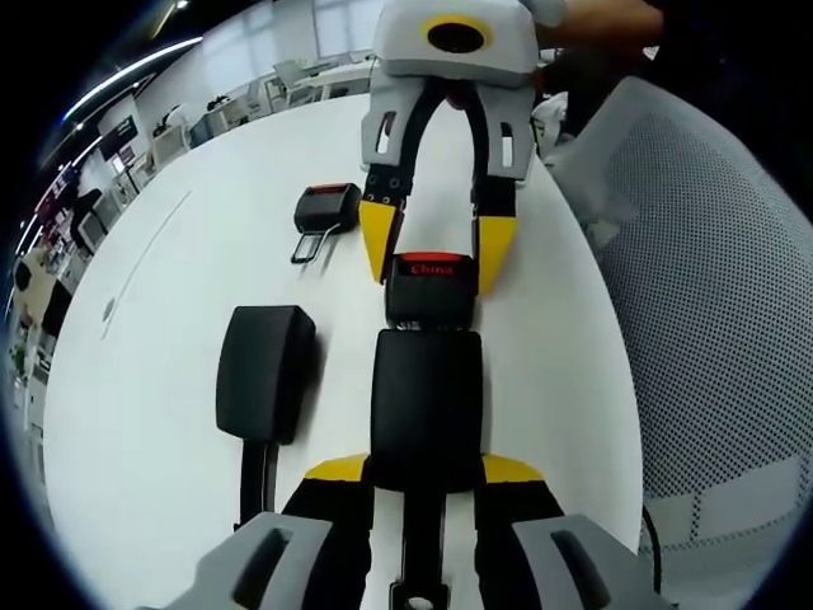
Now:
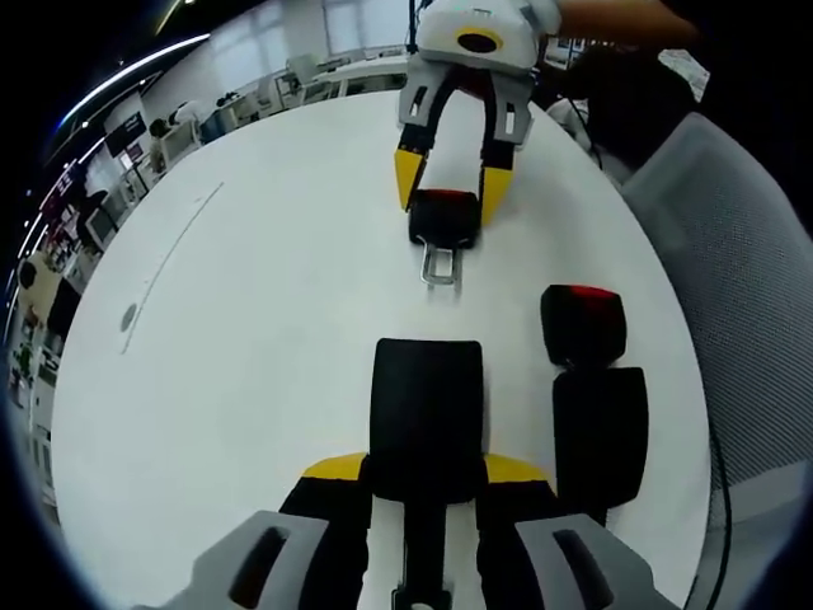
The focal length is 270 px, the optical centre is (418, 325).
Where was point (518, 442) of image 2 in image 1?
[348, 399]
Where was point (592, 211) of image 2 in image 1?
hidden
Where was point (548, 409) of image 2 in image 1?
hidden
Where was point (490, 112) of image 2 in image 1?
moved
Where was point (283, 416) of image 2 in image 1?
[192, 367]
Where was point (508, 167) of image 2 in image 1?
moved
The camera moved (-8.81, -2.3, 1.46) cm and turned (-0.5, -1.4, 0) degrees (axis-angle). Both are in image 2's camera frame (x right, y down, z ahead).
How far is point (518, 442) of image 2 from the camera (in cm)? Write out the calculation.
Same point in image 1: (348, 399)
Lens distortion: too large to triangulate
Depth ≈ 12.7 cm
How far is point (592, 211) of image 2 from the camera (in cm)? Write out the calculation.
Same point in image 1: hidden, so can't triangulate
Depth ≈ 21.5 cm
